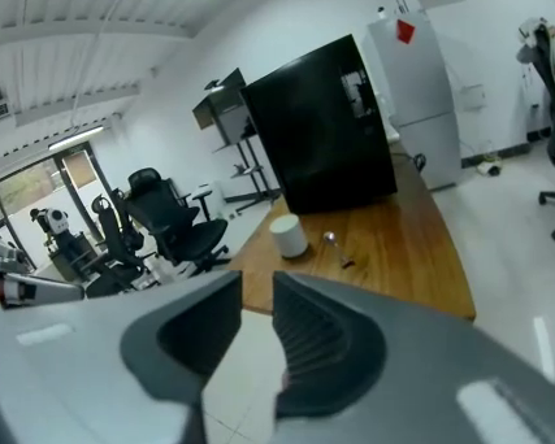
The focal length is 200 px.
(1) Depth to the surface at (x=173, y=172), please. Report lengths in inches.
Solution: 140.6 inches
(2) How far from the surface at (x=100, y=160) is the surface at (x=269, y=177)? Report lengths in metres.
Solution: 4.445 metres
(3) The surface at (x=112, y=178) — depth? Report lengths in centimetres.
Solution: 385.2 centimetres
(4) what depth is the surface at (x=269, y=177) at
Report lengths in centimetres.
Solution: 272.2 centimetres
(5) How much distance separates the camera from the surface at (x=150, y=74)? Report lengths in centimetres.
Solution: 247.7 centimetres
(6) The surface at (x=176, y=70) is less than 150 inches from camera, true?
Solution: Yes
